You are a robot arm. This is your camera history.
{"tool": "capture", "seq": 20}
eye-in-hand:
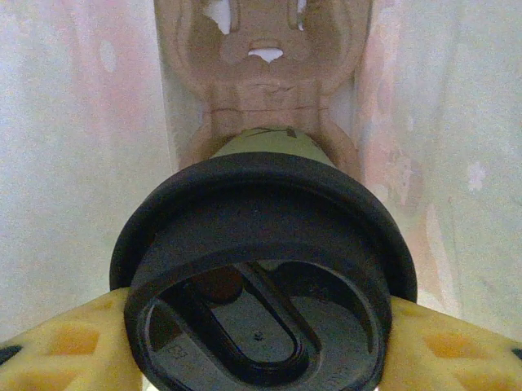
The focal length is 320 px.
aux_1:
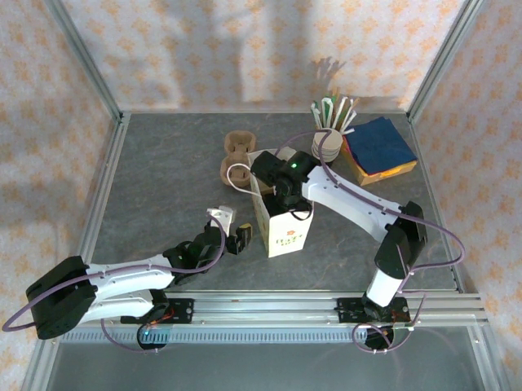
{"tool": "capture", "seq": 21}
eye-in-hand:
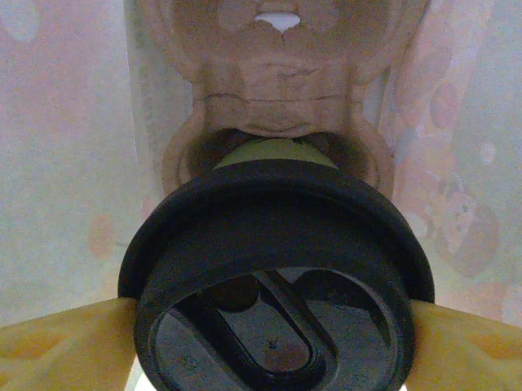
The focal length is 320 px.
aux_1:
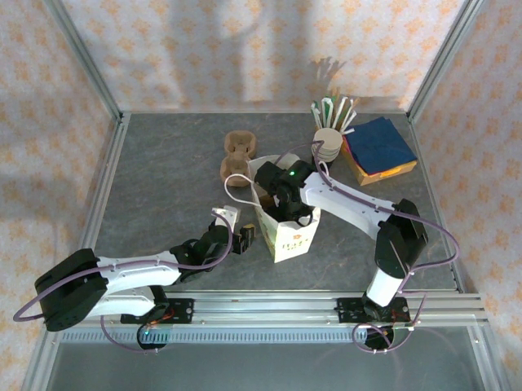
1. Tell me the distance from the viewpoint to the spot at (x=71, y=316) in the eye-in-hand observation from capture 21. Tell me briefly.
I'd estimate 7.6 cm.
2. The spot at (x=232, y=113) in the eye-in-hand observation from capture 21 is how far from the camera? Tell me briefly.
Depth: 14.8 cm.
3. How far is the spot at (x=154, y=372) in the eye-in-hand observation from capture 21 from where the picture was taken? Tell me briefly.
About 8.4 cm from the camera.
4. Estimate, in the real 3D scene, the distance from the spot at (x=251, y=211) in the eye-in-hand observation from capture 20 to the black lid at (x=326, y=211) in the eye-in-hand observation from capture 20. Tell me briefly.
I'd say 2.0 cm.
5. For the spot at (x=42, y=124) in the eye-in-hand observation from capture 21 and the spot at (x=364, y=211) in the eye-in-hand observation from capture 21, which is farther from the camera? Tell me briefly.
The spot at (x=42, y=124) in the eye-in-hand observation from capture 21 is further away.
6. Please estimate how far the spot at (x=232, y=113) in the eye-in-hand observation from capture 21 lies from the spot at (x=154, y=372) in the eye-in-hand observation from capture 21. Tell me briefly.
They're about 10.7 cm apart.
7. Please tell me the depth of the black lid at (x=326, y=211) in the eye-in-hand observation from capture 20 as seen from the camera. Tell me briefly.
That's 8.1 cm.
